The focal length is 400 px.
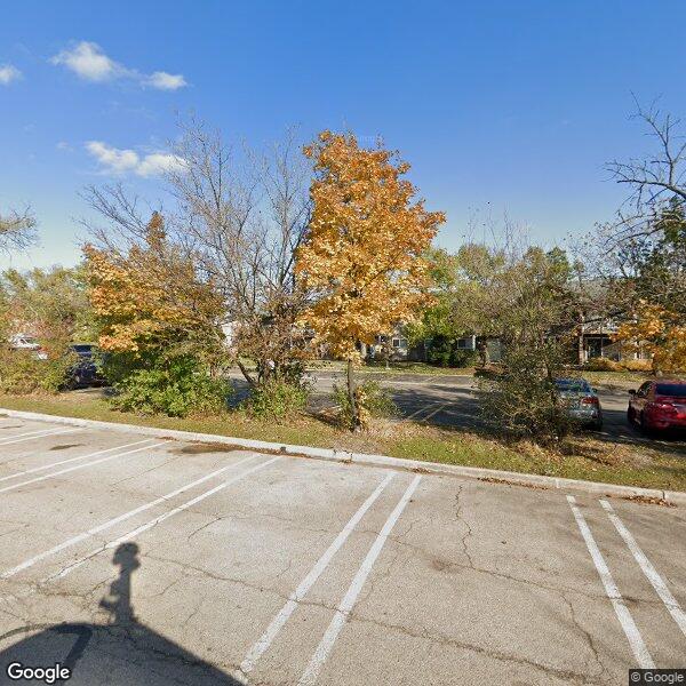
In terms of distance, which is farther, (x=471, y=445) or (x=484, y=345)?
(x=484, y=345)

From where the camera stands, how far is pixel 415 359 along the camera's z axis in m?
37.2

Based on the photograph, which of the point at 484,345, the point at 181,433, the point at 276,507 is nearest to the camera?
the point at 276,507

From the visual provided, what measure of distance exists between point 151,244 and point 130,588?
9.55 meters

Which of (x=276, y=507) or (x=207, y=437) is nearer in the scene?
(x=276, y=507)

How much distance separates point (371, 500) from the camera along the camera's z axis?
256 inches

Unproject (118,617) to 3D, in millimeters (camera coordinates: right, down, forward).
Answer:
(-2067, 2530, 3719)

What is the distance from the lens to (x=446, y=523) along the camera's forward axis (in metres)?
5.69

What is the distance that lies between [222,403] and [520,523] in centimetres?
904

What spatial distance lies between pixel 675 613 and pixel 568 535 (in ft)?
5.07

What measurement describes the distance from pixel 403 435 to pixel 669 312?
19.6 feet

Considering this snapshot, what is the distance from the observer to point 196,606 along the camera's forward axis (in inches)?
152

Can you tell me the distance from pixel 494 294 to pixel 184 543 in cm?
2031

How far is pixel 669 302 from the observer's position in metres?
7.58

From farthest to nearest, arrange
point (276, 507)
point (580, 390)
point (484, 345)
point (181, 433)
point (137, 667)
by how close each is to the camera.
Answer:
point (484, 345), point (181, 433), point (580, 390), point (276, 507), point (137, 667)

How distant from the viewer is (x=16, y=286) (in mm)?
37344

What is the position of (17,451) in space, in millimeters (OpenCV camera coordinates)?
(-7468, 2481, 9281)

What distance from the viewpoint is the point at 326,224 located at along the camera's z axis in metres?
9.70

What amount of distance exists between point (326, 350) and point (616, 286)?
6.56 m

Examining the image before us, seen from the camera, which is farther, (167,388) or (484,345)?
(484,345)

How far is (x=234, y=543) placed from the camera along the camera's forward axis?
5.09 m

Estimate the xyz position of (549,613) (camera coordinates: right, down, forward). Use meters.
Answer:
(1.95, 2.55, 3.82)

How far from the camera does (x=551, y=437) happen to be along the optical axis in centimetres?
876
